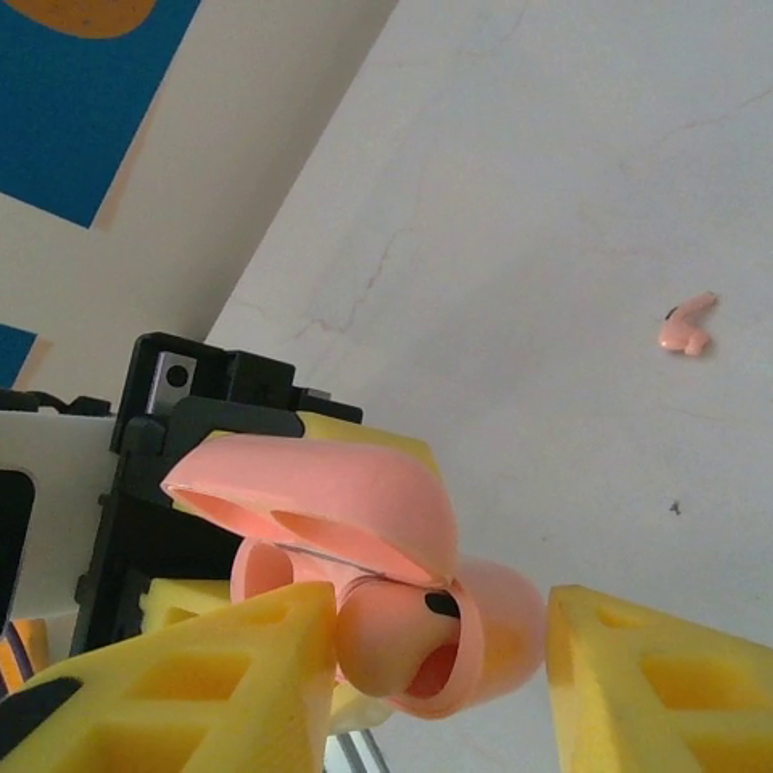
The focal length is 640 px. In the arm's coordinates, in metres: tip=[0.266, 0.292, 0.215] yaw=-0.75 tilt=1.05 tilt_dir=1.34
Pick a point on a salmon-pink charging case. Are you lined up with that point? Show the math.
Salmon-pink charging case: pixel (353, 516)
Where the gripper would land if lowered vertically: (444, 612)
Offset right in the image ≈ 0.005 m, after correcting for the viewing angle (in raw pixels, the point is left of the landing spot)
Offset up in the image ≈ 0.010 m
Image right, in the arm's axes = (cos(yaw), sin(yaw)) = (cos(-0.75), sin(-0.75)) = (0.732, -0.682)
Image up, in the arm's axes = (-sin(yaw), cos(yaw)) = (0.682, 0.732)
Move = offset right × image right + offset up × image up = 0.005 × (0.732, -0.682) + 0.010 × (0.682, 0.732) = (0.010, 0.004) m
Target = tip + move = (0.266, 0.292) + (0.010, 0.004) = (0.276, 0.296) m
Distance to move = √(0.010² + 0.004²) = 0.011 m
Lined up (within 0.02 m)? 0.011 < 0.02, so yes
